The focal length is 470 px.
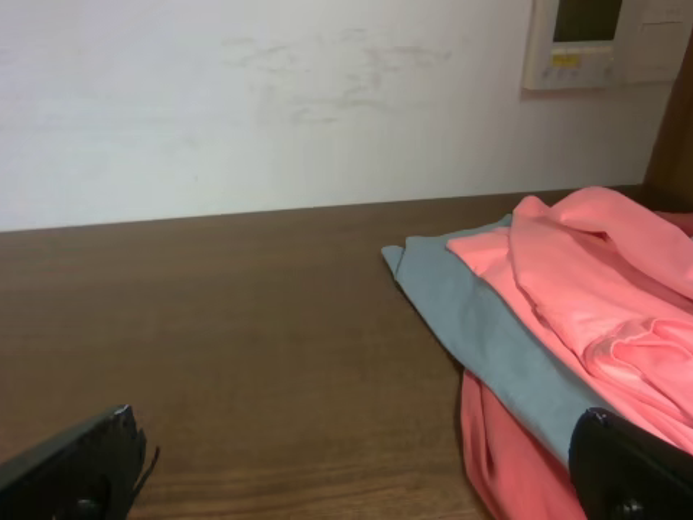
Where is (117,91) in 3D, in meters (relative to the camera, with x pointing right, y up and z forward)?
(-0.258, 0.190, 0.529)

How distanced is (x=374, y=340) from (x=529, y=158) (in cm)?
40.4

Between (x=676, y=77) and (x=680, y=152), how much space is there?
0.102 m

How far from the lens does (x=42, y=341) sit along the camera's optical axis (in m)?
0.395

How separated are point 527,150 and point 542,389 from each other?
1.392 ft

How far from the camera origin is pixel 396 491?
0.266m

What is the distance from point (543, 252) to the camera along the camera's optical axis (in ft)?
1.439

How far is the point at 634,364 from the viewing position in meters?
0.300

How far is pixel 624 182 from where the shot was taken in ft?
2.254

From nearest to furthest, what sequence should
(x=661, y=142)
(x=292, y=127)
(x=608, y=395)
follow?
(x=608, y=395) → (x=292, y=127) → (x=661, y=142)

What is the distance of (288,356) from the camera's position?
0.371 metres

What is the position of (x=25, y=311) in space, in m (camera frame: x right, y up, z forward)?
(-0.296, -0.047, 0.434)

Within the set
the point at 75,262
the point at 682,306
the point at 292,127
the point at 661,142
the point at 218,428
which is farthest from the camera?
the point at 661,142

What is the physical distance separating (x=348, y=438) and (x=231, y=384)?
9.9cm

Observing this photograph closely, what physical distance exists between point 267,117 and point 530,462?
1.520 feet

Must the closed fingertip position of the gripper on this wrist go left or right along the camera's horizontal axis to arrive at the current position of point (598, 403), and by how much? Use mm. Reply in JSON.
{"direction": "right", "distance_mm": 156}

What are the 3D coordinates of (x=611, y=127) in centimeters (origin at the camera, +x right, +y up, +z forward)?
(37.0, 18.4, 64.1)

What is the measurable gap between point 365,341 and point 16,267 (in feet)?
1.291

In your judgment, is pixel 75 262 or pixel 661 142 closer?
pixel 75 262

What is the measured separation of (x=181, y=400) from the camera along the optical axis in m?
0.333

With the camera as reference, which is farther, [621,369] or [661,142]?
[661,142]

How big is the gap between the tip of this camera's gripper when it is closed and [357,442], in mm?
218

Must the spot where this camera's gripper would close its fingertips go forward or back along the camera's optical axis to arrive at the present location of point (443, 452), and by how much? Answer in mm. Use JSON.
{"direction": "forward", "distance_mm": 192}

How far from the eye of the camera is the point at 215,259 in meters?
0.509

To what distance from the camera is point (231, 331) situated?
39.9 centimetres

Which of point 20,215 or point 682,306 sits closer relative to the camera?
point 682,306

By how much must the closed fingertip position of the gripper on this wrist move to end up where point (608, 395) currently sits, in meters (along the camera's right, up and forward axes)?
(0.161, -0.049, 0.191)
